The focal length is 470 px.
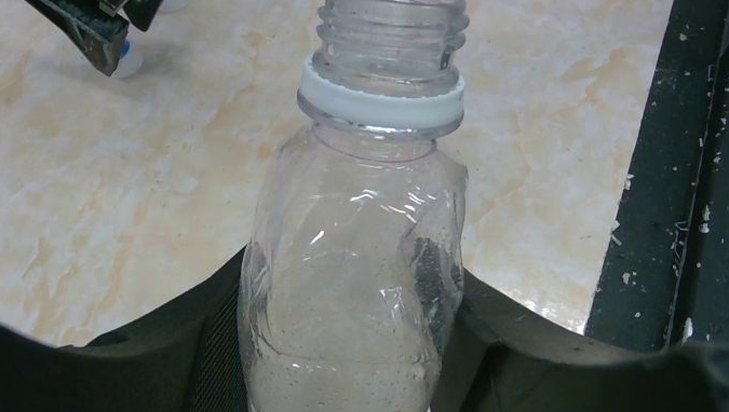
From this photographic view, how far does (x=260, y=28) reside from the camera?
14.31 inches

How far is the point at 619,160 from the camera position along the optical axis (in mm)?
276

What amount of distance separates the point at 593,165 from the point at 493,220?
2.75 inches

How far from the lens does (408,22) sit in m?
0.091

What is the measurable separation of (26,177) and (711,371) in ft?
1.264

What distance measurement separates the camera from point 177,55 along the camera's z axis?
1.178 ft

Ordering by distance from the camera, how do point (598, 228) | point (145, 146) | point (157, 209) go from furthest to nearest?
1. point (145, 146)
2. point (157, 209)
3. point (598, 228)

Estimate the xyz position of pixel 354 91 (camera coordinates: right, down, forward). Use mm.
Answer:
(-2, -24, 95)

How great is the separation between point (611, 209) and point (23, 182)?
0.380 m

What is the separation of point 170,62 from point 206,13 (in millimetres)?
58

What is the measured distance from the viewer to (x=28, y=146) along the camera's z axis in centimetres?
33.0

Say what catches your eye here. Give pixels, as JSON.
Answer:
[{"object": "clear bottle", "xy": [353, 256]}, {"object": "white ring", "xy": [380, 105]}]

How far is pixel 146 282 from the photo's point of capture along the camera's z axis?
0.269 meters

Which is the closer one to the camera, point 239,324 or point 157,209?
point 239,324

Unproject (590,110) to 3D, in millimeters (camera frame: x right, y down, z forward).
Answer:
(141, -60, 295)

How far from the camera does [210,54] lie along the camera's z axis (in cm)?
35.6

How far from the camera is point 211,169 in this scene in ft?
0.994

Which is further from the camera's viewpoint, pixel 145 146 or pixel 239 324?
pixel 145 146
